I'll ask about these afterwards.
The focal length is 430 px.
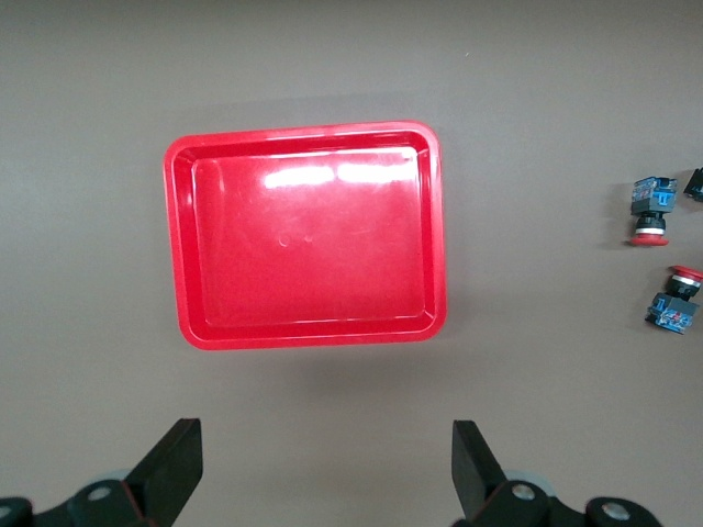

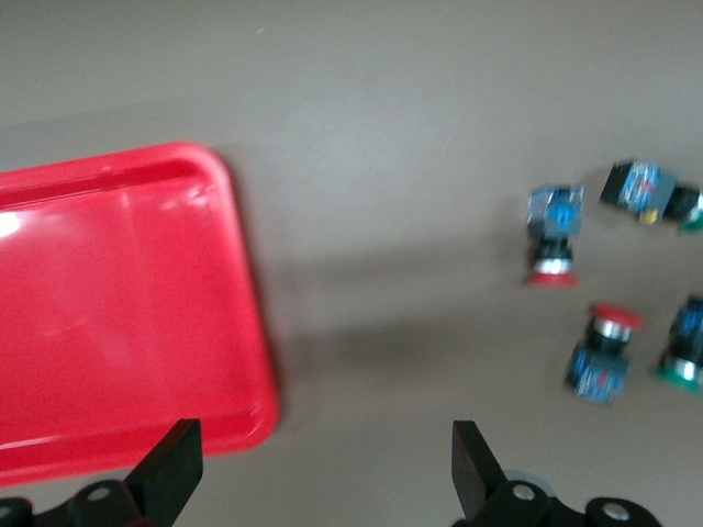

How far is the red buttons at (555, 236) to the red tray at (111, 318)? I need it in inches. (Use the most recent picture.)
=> approximately 15.3 inches
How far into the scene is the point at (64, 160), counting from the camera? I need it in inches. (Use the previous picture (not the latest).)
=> approximately 21.4 inches
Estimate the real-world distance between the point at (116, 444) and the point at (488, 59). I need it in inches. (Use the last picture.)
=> approximately 18.5 inches
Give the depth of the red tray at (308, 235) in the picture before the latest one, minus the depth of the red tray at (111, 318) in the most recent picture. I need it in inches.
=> 6.2 inches
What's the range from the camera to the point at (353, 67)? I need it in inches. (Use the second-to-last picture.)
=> approximately 20.4 inches
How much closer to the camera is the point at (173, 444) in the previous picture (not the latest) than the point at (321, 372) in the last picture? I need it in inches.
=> 10.2 inches
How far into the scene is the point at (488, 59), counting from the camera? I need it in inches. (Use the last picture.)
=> approximately 13.7 inches
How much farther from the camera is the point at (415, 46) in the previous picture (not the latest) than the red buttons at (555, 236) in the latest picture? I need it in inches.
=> 7.0 inches
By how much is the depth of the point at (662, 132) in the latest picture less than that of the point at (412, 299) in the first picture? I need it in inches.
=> 7.5 inches
